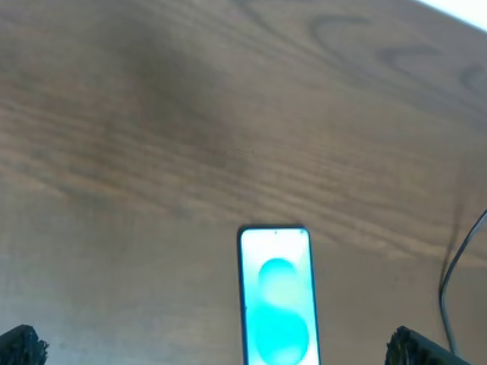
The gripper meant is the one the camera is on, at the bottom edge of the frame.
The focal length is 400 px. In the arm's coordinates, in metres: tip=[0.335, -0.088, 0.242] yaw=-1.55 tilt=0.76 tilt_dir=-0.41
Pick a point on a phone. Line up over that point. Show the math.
Phone: at (281, 349)
Going straight down, the gripper lands at: (101, 313)
Gap right in the picture ≈ 0.160 m
Gap up in the picture ≈ -0.033 m
Picture right, in the arm's axes = (cos(yaw), sin(yaw)) = (cos(-1.55), sin(-1.55)) = (0.021, -1.000)
Picture up, in the arm's axes = (-sin(yaw), cos(yaw)) = (1.000, 0.021)
Move = gap right * picture right + gap up * picture up = 0.160 * (0.021, -1.000) + (-0.033) * (1.000, 0.021) = (-0.030, -0.161) m
Target = tip + move = (0.335, -0.088) + (-0.030, -0.161) = (0.305, -0.249) m
Length of the move = sqrt((-0.030)^2 + (-0.161)^2) = 0.164 m
Already lined up (within 0.02 m)? 0.164 >= 0.02, so no
